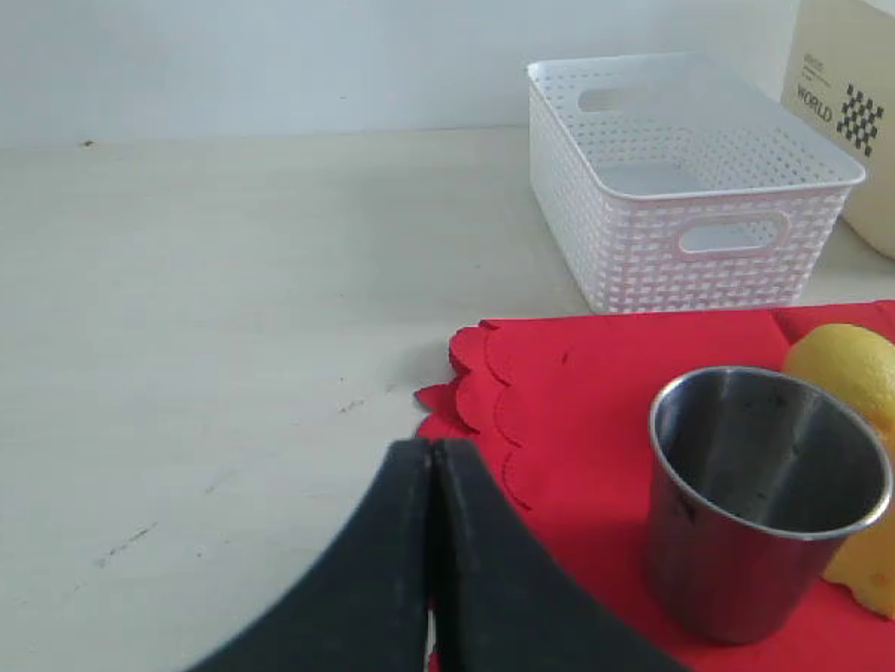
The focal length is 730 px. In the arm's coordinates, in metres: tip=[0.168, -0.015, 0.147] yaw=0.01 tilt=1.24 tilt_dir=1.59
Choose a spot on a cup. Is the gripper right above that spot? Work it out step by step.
Cup: pixel (761, 496)
Where the gripper would land: below the image
Offset right in the image ≈ 0.128 m
Offset up in the image ≈ 0.106 m
Image right, in the arm's axes = (cos(yaw), sin(yaw)) = (cos(0.01), sin(0.01)) = (1.000, 0.010)
Image up, in the arm's axes = (-sin(yaw), cos(yaw)) = (-0.010, 1.000)
Move = offset right × image right + offset up × image up = 0.128 × (1.000, 0.010) + 0.106 × (-0.010, 1.000) = (0.127, 0.107) m
New position = tip + move = (0.168, -0.015) + (0.127, 0.107) = (0.295, 0.092) m
Distance to move = √(0.127² + 0.107²) = 0.166 m
Lined up (within 0.02 m)? 0.166 ≥ 0.02, so no
